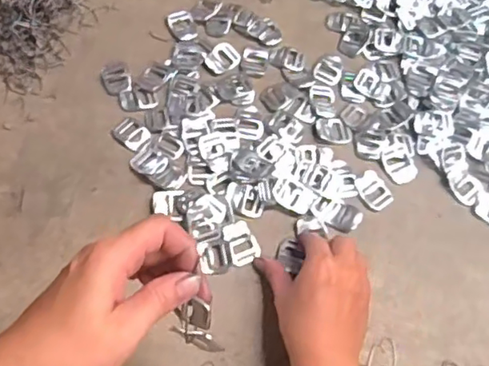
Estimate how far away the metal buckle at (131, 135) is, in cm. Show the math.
Edges: (118, 124), (145, 146)
Real size ~ 3.4 cm
Apparent size = sqrt((145 - 118)**2 + (146 - 124)**2) = 35 px
Focal length ~ 580 px
Distance = focal length * real size / apparent size = 580 * 3.4 / 35 = 56.3 cm
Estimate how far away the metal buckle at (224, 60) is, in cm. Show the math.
Edges: (209, 71), (234, 47)
Real size ~ 3.8 cm
Apparent size = sqrt((234 - 209)**2 + (71 - 47)**2) = 35 px
Distance = focal length * real size / apparent size = 580 * 3.8 / 35 = 63.0 cm
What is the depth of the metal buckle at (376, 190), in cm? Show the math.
Edges: (363, 172), (385, 208)
Real size ~ 4.2 cm
Apparent size = sqrt((385 - 363)**2 + (208 - 172)**2) = 42 px
Distance = focal length * real size / apparent size = 580 * 4.2 / 42 = 58.0 cm
